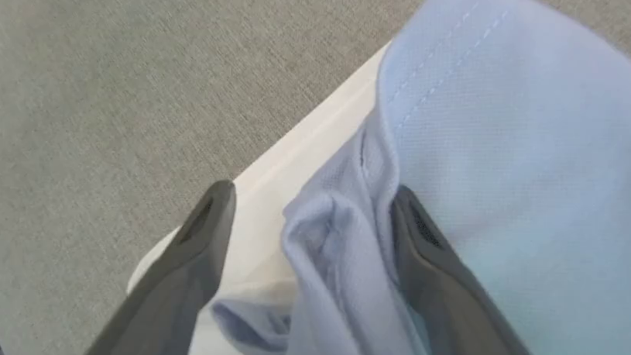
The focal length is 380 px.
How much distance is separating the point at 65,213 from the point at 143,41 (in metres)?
0.09

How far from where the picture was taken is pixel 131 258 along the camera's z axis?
0.520 feet

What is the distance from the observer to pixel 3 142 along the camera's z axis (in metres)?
0.19

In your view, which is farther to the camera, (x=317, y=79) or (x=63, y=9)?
(x=63, y=9)

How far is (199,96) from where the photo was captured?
0.17 meters

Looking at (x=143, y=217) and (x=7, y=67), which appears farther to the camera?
(x=7, y=67)

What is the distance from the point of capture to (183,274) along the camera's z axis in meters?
0.08

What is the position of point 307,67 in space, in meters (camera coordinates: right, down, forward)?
(-0.003, -0.048, 0.163)

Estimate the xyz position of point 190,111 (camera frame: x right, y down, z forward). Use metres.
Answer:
(-0.057, -0.030, 0.169)

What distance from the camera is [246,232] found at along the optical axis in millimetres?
148

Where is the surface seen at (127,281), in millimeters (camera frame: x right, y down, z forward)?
(-78, 43, 156)

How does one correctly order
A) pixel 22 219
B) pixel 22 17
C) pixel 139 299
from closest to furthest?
pixel 139 299, pixel 22 219, pixel 22 17

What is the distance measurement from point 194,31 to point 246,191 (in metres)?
0.09

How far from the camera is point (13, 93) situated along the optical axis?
0.20 metres

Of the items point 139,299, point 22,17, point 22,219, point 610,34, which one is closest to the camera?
point 139,299

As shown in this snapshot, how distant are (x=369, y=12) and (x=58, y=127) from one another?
16.3cm

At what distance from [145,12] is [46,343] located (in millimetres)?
164

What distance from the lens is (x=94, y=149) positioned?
176 mm

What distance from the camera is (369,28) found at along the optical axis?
0.16m

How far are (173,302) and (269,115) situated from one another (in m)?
0.10

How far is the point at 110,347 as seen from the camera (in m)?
0.06

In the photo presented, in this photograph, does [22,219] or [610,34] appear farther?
[22,219]

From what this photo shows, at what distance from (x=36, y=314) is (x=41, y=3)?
0.17m
